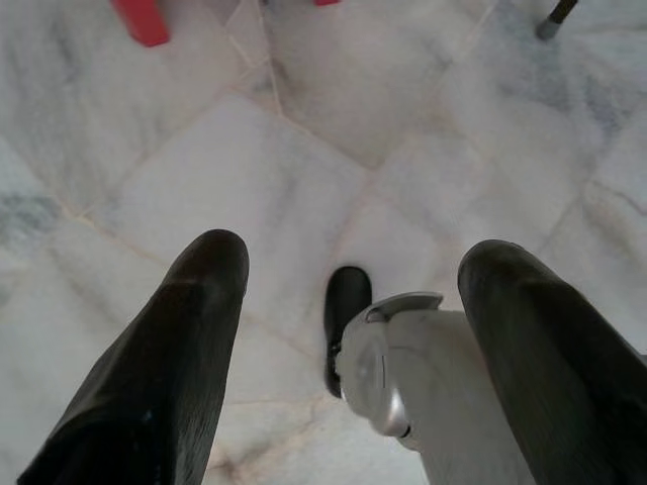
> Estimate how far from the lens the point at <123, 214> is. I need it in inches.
24.9 in
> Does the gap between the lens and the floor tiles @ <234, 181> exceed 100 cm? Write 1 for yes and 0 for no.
0
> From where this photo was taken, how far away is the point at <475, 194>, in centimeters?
63.6 cm
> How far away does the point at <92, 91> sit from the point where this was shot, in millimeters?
634 mm
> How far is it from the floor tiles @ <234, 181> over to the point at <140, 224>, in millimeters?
161 mm
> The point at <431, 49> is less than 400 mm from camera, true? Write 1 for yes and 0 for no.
0
